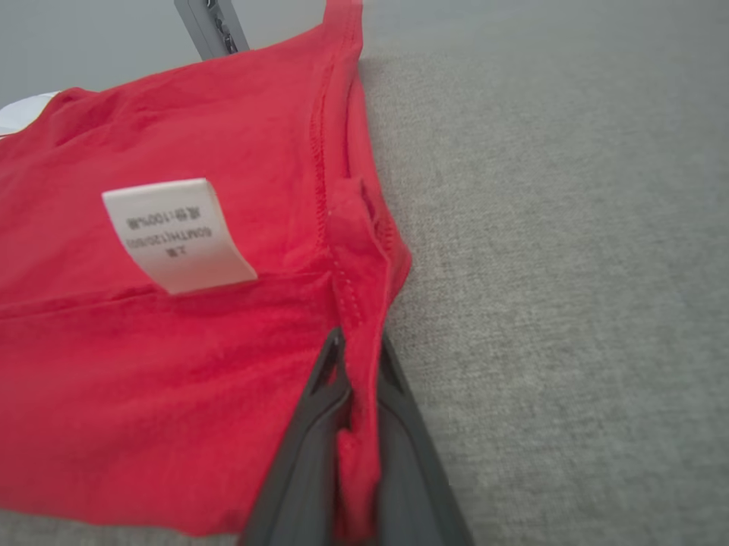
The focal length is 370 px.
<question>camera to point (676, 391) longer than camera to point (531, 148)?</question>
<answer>No</answer>
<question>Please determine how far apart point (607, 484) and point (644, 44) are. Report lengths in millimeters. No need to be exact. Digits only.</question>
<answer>197</answer>
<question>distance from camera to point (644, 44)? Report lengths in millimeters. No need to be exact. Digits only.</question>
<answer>175</answer>
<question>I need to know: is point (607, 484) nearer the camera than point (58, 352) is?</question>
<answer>Yes</answer>
